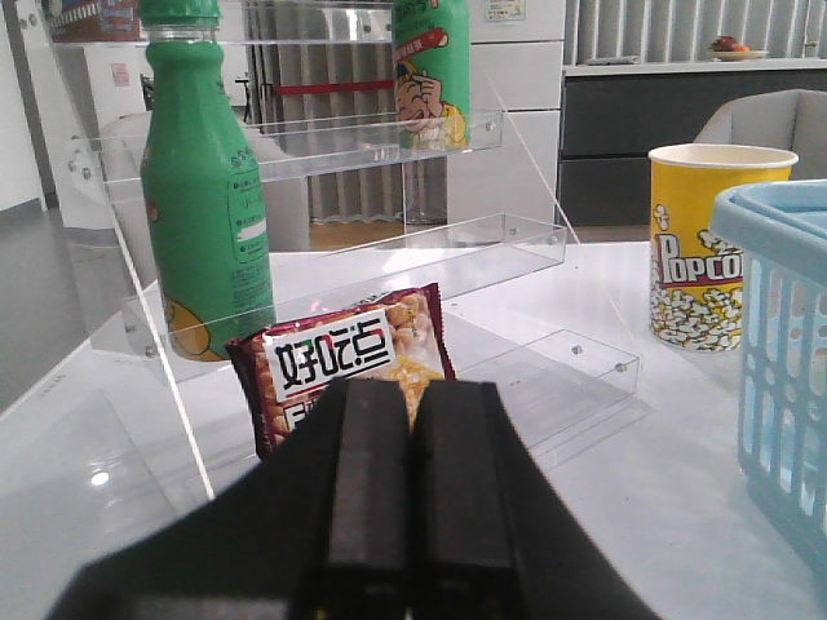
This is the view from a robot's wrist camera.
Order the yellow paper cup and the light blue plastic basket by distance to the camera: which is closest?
light blue plastic basket

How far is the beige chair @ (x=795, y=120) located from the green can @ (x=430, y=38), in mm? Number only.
1436

